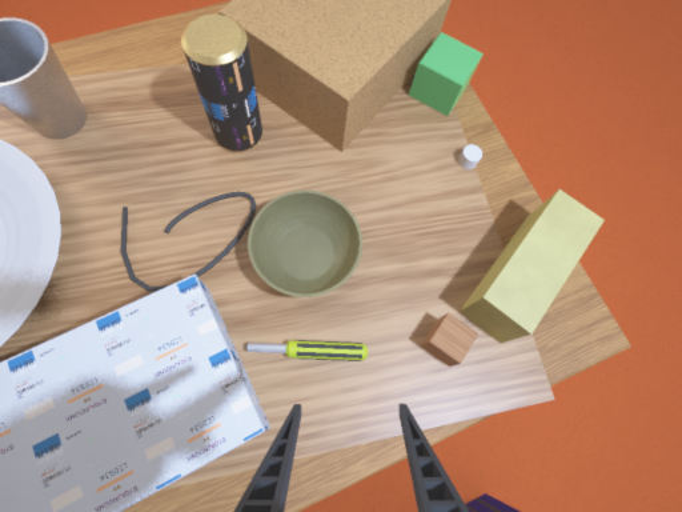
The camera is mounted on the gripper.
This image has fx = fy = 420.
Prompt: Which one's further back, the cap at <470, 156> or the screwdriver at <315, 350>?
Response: cap

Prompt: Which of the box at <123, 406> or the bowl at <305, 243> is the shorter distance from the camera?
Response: box

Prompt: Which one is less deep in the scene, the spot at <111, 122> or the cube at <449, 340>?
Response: cube at <449, 340>

